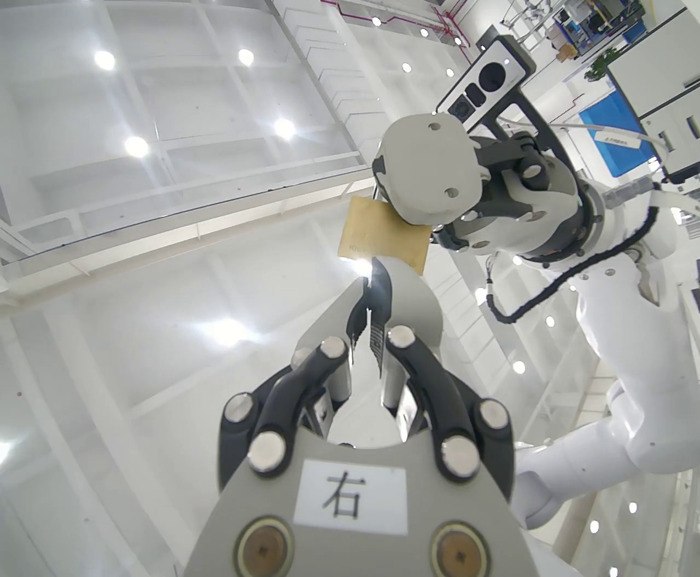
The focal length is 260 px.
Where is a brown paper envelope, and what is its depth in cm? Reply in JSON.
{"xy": [378, 237], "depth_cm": 12.2}
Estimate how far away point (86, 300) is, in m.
2.224
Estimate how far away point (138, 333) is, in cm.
234.3
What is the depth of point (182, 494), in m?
2.090
